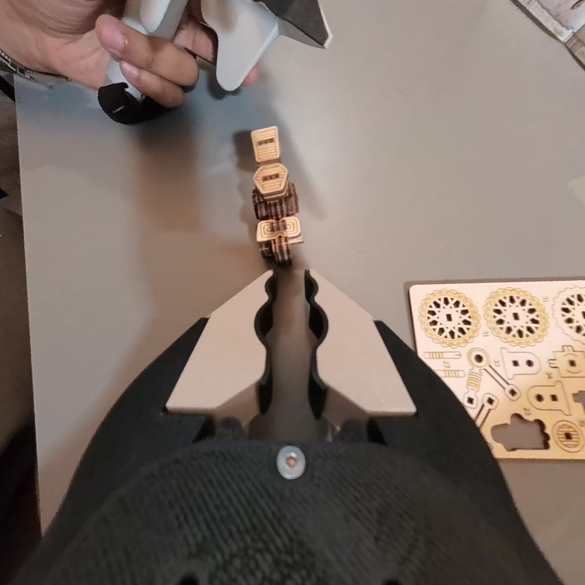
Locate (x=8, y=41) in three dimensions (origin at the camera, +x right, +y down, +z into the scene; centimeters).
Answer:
(-19.2, -17.0, 16.6)

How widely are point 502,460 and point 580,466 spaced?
0.04 m

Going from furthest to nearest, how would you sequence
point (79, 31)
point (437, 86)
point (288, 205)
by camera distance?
point (437, 86)
point (79, 31)
point (288, 205)

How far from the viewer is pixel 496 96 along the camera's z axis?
0.18m

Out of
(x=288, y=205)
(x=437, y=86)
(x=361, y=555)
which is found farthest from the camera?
(x=437, y=86)

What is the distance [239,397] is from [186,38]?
238 mm

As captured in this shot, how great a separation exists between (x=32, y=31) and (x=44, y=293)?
171 mm

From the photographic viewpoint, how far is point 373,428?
6.2 cm

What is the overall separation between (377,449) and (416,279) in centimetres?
12.3

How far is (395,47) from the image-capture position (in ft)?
0.67

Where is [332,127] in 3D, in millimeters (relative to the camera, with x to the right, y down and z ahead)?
(31, -126, 187)

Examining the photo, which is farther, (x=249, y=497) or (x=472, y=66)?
(x=472, y=66)

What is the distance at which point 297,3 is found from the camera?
0.12m

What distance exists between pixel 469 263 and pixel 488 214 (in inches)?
1.49

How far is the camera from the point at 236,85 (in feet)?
0.51

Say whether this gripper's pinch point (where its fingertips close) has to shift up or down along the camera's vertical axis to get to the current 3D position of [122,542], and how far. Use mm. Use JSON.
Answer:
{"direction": "down", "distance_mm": 55}

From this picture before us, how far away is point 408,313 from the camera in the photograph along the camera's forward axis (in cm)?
14.7

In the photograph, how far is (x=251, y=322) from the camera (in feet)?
0.30

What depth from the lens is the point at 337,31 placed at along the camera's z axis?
21.4 cm

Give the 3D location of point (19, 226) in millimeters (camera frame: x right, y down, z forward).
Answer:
(-209, -50, 188)

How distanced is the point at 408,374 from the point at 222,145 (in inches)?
7.89

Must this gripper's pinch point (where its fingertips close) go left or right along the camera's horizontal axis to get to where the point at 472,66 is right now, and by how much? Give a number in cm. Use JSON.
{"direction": "right", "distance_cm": 14.2}

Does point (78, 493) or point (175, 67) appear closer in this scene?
point (78, 493)

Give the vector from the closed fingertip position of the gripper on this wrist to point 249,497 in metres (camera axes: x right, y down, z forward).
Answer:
(-0.008, 0.052, -0.108)

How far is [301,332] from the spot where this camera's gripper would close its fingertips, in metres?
0.04

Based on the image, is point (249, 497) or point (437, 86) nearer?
point (249, 497)

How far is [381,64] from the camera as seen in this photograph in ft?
0.66
